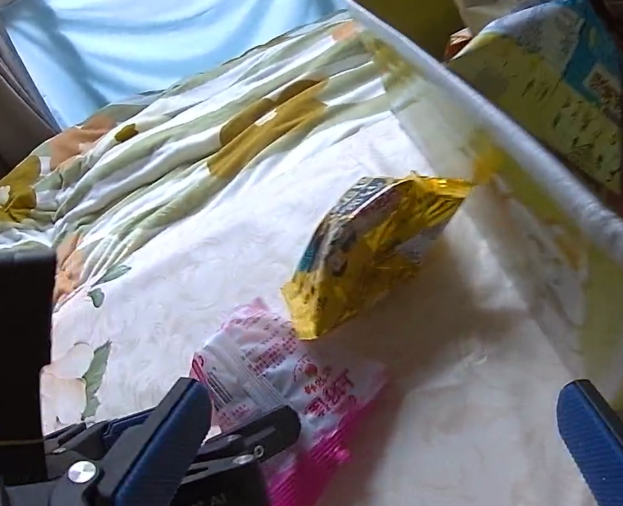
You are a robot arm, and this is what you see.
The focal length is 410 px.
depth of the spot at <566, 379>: 16.8cm
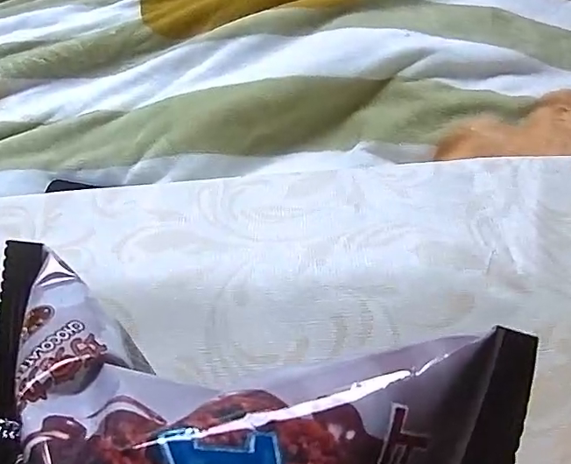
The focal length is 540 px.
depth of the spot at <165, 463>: 7.6cm
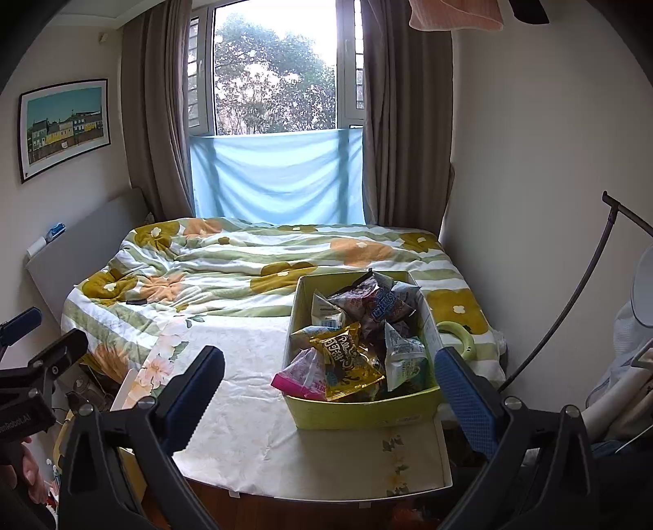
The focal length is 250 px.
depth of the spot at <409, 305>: 50.5cm
